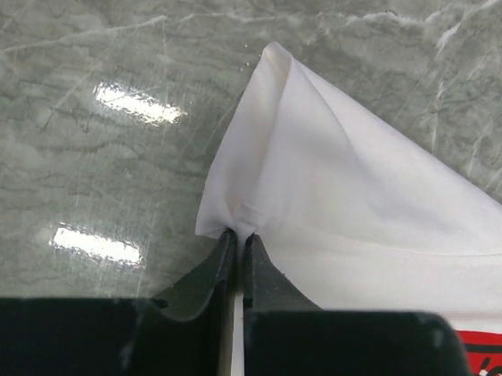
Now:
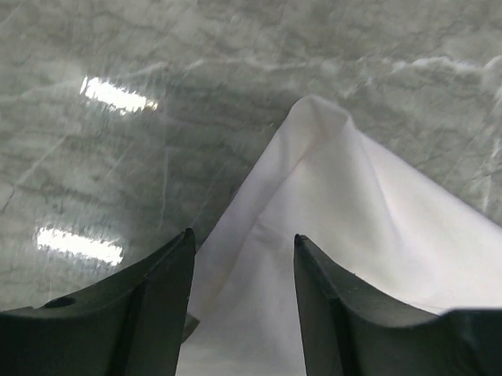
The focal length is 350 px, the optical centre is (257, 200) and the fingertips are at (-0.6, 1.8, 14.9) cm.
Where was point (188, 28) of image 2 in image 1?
out of view
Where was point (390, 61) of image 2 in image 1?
[344, 16]
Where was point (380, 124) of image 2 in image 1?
[338, 67]
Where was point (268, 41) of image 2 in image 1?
out of view
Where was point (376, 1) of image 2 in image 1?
out of view
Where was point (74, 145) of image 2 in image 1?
[97, 79]
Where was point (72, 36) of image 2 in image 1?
out of view
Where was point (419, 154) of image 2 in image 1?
[373, 93]
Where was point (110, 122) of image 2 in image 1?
[123, 61]
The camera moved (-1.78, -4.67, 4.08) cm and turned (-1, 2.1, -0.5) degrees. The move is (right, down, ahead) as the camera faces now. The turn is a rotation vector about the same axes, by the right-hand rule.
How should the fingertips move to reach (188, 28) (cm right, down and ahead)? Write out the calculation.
Same point in image 1: out of view, so can't triangulate
Depth by eye ≈ 14.0 cm
Right of the camera = (x - centre x) * depth / focal length = (188 - 257) * 14.0 / 350 = -2.8 cm
Down from the camera = (y - centre y) * depth / focal length = (28 - 200) * 14.0 / 350 = -6.9 cm
Offset = (right, down, depth) - fingertips = (-2.8, -6.9, 14.0) - (-0.6, 1.8, 14.9) = (-2.2, -8.7, -0.9) cm
Is that point where the fingertips would close? no
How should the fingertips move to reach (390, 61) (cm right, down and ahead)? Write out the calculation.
Same point in image 1: (344, 16)
Lens distortion: small
With the camera's turn undone = (344, 16) rotated by (1, -2.1, 0.5) degrees = (333, 10)
Disparity in x = 333 - 390 = -57 px
Pixels from centre = 333 - 257 = 76 px
Depth = (focal length * move right - pixels from centre * move ahead) / disparity = (350 * (-1.78) - 76 * 4.08) / (-57) = (-623 - 310.08) / (-57) = -933.08 / (-57) = 16.4 cm
Right of the camera = (x - centre x) * depth / focal length = (390 - 257) * 16.4 / 350 = 6.2 cm
Down from the camera = (y - centre y) * depth / focal length = (61 - 200) * 16.4 / 350 = -6.5 cm
Offset = (right, down, depth) - fingertips = (6.2, -6.5, 16.4) - (-0.6, 1.8, 14.9) = (6.8, -8.3, 1.5) cm
Is that point where the fingertips would close? no
